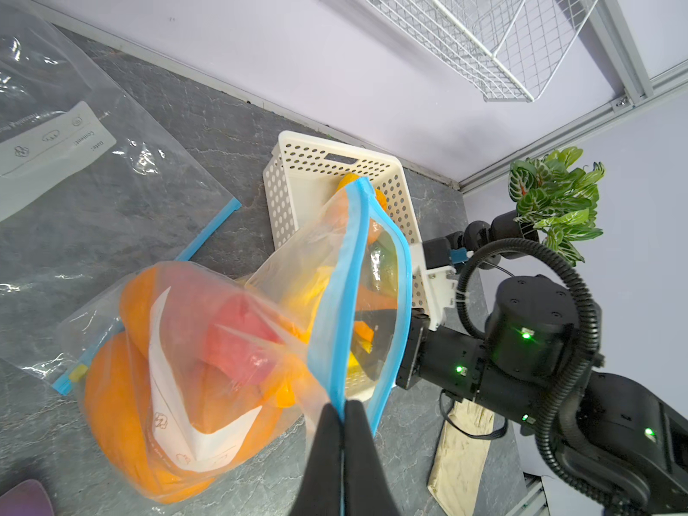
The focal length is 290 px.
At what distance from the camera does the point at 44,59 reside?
12.20 inches

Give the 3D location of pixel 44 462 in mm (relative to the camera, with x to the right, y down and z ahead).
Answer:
(-256, 164, 242)

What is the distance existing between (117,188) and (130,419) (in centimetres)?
25.1

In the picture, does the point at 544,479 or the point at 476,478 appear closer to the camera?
the point at 476,478

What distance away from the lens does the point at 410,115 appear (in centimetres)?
60.5

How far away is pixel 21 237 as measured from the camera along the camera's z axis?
0.26m

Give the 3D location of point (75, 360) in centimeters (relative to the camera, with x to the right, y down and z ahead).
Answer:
(-25.5, 9.1, 26.8)

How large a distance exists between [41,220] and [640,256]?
38.03 inches

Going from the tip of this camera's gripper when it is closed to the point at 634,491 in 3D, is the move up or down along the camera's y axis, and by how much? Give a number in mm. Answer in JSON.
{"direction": "down", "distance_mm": 90}

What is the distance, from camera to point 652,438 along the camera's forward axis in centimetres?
20.2

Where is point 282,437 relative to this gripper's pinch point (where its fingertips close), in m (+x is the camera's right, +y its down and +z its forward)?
(-0.075, 0.163, 0.272)

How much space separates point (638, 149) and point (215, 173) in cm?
83.4

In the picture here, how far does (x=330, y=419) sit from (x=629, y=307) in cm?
79.9

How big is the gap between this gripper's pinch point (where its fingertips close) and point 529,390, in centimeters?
20.0

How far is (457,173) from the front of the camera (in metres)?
0.85

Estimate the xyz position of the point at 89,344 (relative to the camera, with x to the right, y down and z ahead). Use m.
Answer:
(-0.249, 0.079, 0.276)

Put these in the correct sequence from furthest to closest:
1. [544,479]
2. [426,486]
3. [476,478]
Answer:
[544,479] → [476,478] → [426,486]

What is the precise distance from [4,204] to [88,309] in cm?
11.7

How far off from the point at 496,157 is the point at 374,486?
89.4cm

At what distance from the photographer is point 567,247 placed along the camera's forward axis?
1.560ft

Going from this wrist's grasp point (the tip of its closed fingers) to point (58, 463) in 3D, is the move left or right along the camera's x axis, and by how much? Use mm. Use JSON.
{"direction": "left", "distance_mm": 247}

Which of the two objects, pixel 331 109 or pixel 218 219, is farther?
pixel 331 109

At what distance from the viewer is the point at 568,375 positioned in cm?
20.0

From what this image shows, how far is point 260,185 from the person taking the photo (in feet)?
1.45

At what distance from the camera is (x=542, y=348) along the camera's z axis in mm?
202

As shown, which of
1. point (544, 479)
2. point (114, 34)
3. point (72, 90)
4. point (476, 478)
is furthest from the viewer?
point (544, 479)

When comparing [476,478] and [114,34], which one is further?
[476,478]
